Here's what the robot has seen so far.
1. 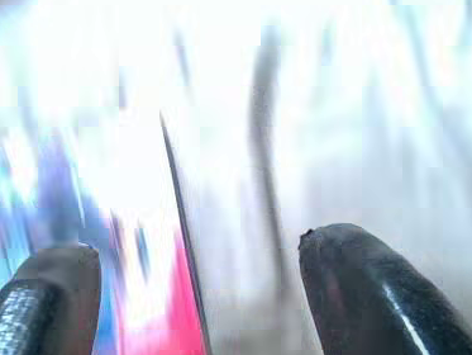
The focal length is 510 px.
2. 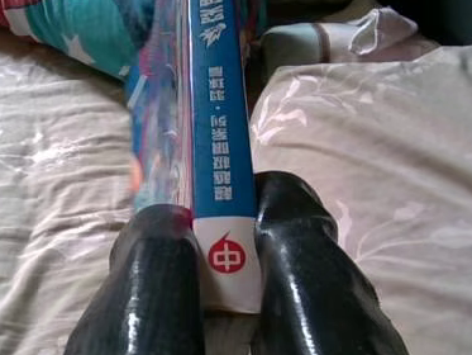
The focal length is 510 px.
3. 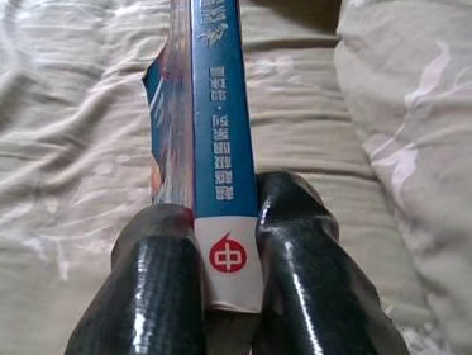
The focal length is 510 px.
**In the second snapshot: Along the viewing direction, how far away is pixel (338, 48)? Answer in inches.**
30 inches

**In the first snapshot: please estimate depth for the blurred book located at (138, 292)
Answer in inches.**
13 inches

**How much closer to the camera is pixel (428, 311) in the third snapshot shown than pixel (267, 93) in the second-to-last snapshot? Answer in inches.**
11 inches

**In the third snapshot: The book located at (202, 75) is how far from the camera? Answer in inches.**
4 inches

